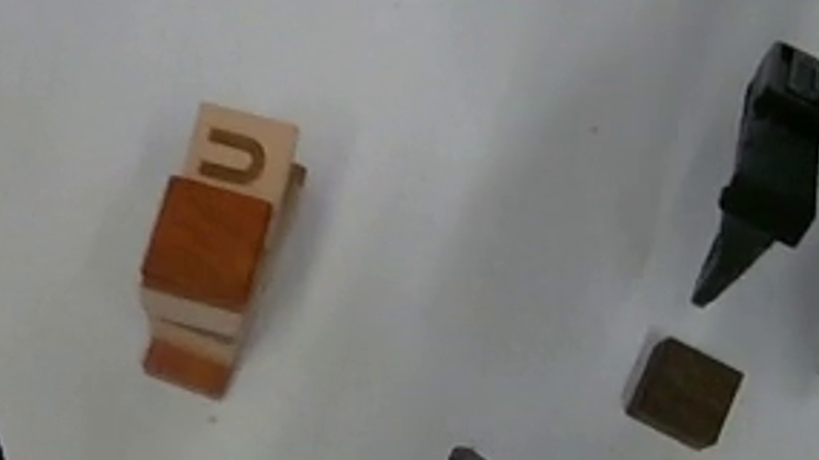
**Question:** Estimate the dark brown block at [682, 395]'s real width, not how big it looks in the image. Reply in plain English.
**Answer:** Edge to edge, the dark brown block at [682, 395] spans 3.3 cm.

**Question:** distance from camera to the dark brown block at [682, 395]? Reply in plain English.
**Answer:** The camera sees the dark brown block at [682, 395] at a depth of 39.6 cm.

